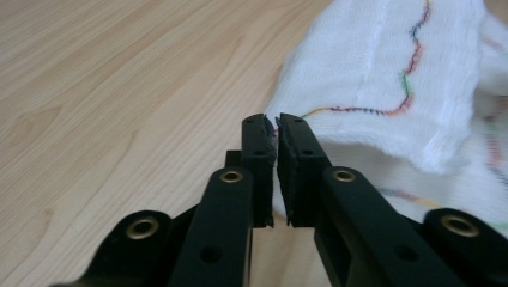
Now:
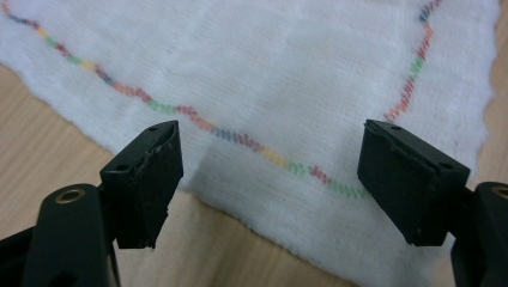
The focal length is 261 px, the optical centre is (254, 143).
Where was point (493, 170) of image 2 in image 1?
out of view
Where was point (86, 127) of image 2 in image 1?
hidden
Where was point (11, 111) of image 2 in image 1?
[188, 130]
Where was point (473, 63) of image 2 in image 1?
out of view
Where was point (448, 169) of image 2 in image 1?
on the gripper
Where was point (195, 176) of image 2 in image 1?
hidden
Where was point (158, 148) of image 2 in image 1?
on the gripper
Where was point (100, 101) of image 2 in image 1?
hidden
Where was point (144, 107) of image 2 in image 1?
hidden
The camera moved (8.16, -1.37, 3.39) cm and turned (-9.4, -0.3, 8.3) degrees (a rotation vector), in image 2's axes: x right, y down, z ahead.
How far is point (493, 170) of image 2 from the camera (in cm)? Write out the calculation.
Same point in image 1: out of view, so can't triangulate
Depth by eye ≈ 10.4 cm
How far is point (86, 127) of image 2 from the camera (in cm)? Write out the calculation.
Same point in image 1: hidden, so can't triangulate
Depth by eye ≈ 12.8 cm
